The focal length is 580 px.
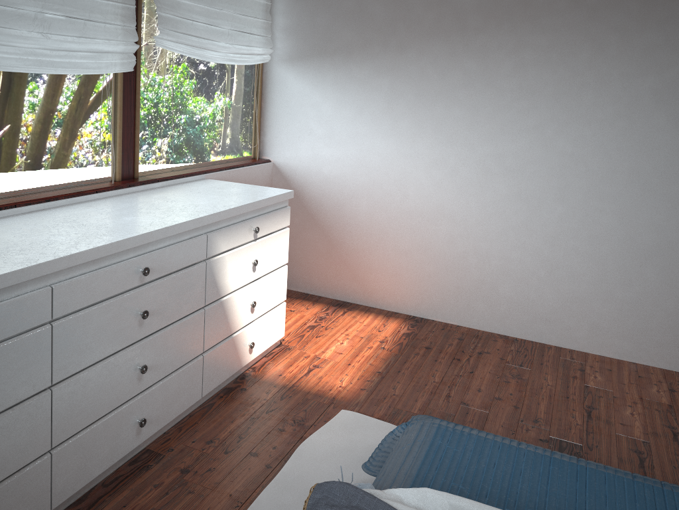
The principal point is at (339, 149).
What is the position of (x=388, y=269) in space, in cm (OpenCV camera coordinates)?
(33, 80, 384)

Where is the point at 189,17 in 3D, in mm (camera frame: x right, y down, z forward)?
(-828, -731, 3204)

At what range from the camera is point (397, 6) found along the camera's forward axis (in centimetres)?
369

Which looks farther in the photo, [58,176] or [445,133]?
[445,133]

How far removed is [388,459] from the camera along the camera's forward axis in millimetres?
1888

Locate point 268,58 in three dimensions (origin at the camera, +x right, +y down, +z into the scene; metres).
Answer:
(-0.49, -0.63, 4.01)

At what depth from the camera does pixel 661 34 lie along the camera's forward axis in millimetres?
3115

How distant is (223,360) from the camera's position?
8.80ft

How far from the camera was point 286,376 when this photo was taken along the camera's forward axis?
290cm

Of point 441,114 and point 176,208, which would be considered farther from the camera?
point 441,114

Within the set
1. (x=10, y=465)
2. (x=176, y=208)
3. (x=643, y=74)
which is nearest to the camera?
(x=10, y=465)

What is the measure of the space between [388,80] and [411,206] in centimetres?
83

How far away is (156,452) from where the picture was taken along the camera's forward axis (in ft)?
7.41

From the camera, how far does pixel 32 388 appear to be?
5.70ft

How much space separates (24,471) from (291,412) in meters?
1.14

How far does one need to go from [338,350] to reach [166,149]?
1483mm

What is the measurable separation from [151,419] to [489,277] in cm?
214

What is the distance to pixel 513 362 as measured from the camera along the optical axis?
320 cm

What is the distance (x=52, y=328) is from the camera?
1.79 meters

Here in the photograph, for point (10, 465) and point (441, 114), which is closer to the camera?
point (10, 465)

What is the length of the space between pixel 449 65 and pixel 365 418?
207 cm

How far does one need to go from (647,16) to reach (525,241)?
1428 millimetres

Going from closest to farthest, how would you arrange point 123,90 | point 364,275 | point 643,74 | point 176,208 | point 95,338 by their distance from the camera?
point 95,338, point 176,208, point 123,90, point 643,74, point 364,275
